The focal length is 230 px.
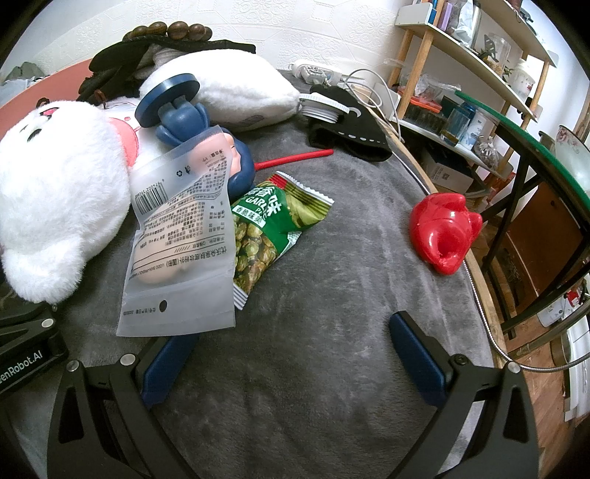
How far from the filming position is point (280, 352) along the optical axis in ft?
0.34

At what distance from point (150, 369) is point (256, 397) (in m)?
0.05

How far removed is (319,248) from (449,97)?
0.84 meters

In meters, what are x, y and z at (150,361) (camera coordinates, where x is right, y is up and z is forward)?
(-0.055, -0.045, 0.065)

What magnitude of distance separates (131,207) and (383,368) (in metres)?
0.20

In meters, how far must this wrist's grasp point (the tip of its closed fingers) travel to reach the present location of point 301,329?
0.02

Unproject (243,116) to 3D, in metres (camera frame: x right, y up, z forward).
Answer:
(-0.049, 0.126, 0.192)

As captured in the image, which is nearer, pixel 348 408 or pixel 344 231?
pixel 348 408

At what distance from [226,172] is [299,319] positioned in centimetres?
9.8

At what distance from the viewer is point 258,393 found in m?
0.09

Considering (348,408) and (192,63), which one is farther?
(192,63)

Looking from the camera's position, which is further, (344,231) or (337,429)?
(344,231)

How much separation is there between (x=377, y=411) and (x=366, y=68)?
879mm

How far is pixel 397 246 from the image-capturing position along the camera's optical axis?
16.5 cm

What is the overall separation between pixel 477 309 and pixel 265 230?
18.7 centimetres

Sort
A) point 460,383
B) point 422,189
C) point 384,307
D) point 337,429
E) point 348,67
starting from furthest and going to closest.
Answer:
point 348,67, point 422,189, point 384,307, point 337,429, point 460,383

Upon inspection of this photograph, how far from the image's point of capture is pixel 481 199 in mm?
795

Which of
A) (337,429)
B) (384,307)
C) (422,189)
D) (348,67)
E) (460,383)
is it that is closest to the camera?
(460,383)

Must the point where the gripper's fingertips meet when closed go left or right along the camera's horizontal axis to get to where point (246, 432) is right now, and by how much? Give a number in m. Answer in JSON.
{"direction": "left", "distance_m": 0.022}

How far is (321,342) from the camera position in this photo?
0.357 ft

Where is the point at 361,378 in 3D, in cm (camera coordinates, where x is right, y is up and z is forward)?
(3.5, -7.0, 9.8)

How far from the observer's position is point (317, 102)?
0.25 m

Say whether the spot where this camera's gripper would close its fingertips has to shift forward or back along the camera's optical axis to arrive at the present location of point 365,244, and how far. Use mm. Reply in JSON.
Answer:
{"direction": "forward", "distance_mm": 30}

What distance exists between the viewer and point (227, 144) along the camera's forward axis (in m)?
0.14

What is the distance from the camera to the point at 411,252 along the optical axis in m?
0.17

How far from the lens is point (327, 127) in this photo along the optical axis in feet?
0.79

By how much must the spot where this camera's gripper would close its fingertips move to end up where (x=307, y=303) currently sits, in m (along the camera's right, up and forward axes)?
(0.007, 0.004, -0.007)
